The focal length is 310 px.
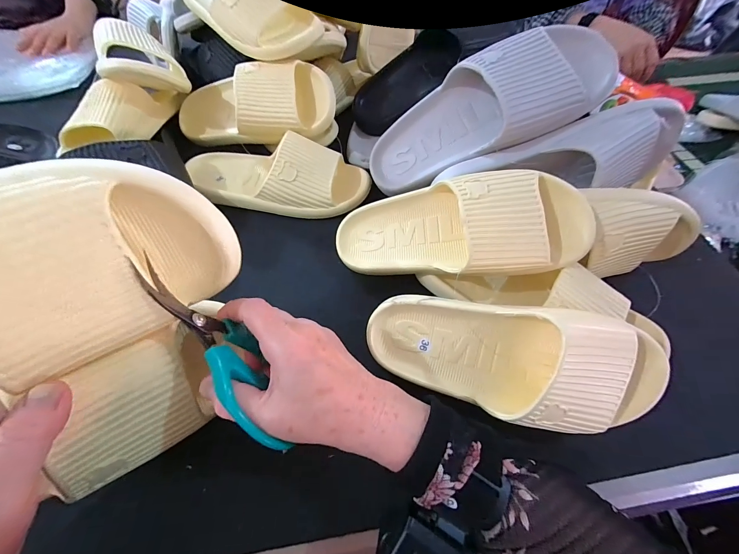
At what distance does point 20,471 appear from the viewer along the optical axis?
14.7cm

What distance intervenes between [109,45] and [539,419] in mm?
621

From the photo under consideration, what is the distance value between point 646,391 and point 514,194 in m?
0.199

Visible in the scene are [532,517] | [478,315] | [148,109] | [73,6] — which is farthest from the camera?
[73,6]

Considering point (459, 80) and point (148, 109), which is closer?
point (459, 80)

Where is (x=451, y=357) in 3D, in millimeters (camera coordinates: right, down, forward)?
(75, 73, 283)

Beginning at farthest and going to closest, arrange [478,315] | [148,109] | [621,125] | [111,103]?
[148,109] → [111,103] → [621,125] → [478,315]

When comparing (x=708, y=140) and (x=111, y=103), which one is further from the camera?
(x=708, y=140)

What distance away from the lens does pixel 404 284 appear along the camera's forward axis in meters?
0.361

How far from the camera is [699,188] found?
633 mm

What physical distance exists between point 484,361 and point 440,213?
0.157 meters

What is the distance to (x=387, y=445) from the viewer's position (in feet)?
0.653

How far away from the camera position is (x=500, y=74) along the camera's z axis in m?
0.301

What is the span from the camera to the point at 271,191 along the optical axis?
39.2 centimetres

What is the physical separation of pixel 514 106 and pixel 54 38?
0.961 meters

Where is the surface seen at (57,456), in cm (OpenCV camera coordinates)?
(-17.5, 10.0, 17.4)

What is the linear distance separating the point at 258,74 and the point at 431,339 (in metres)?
0.393

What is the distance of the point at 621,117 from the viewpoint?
31.9 centimetres

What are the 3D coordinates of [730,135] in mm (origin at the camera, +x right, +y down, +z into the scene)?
(873, -342, 751)

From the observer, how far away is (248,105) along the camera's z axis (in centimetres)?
39.5

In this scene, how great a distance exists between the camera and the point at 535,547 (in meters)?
0.189

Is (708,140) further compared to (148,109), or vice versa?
(708,140)

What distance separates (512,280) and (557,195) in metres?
0.098
